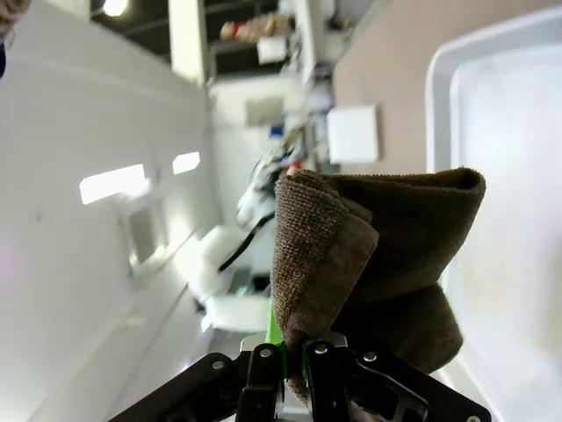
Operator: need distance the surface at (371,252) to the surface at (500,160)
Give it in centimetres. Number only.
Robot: 22.3
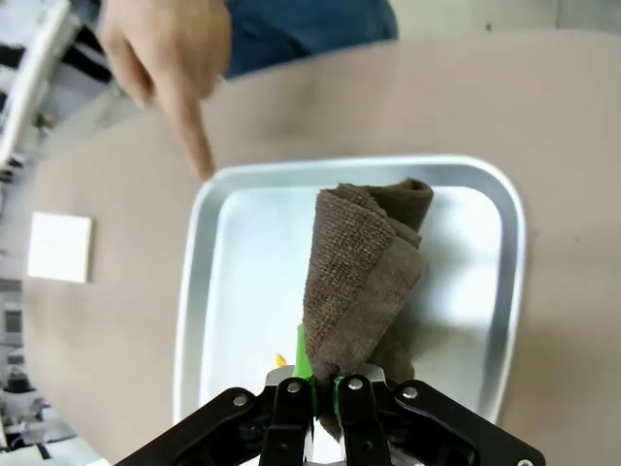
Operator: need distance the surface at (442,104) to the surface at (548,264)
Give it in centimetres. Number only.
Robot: 14.9
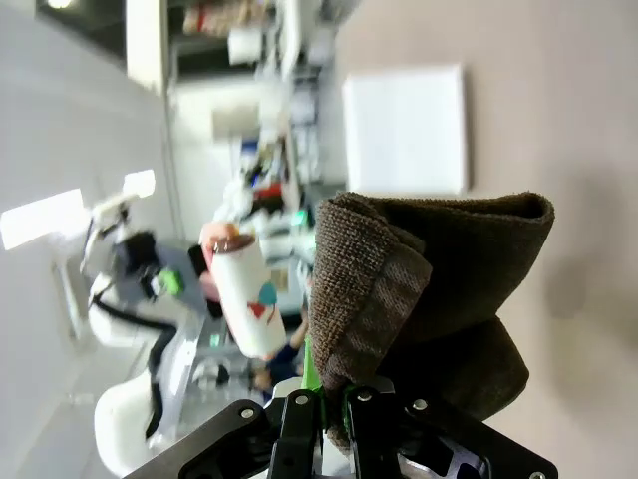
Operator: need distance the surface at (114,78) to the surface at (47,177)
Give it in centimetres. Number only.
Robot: 194.0
